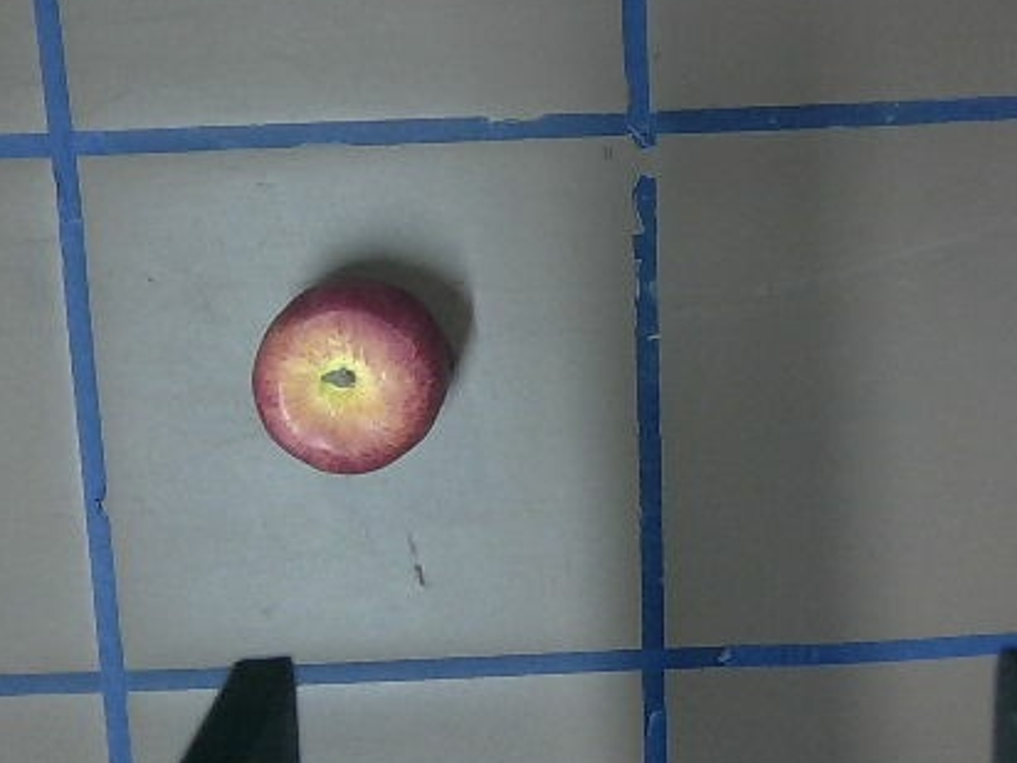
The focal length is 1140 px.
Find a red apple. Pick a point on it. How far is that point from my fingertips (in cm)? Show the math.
Where the fingertips would meet: pixel (638, 677), depth ≈ 16.0 cm
Red apple: pixel (354, 361), depth ≈ 42.6 cm
Ahead = object depth - fingertip depth = 42.6 - 16.0 = 26.6 cm
Right of the fingertips ≈ -8.5 cm
Down from the fingertips ≈ -2.2 cm
Straight-line distance = √(ahead² + right² + down²) = √(26.6² + (-8.5)² + (-2.2)²) = 28.0 cm
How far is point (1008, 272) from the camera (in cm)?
48.6
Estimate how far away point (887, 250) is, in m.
0.48
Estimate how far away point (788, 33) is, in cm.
46.9
